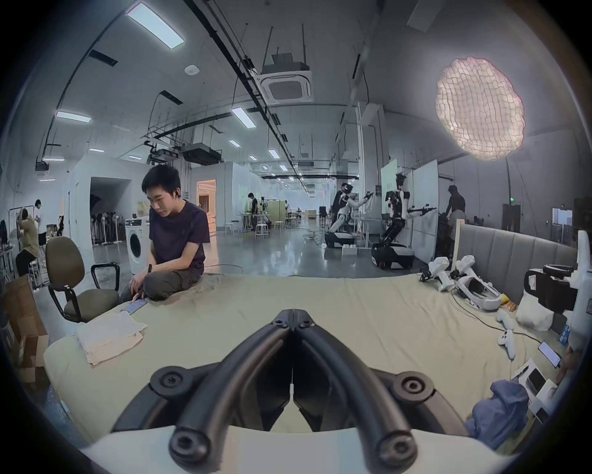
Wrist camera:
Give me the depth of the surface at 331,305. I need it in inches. 27.8 inches.
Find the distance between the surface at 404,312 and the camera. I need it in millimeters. 592 millimeters.
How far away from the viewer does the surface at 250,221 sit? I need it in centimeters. 654.2 centimeters.
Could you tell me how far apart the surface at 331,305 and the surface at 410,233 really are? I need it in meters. 3.360 meters.
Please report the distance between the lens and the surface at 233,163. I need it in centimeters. 641.4 centimeters.
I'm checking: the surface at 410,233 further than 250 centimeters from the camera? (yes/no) Yes.
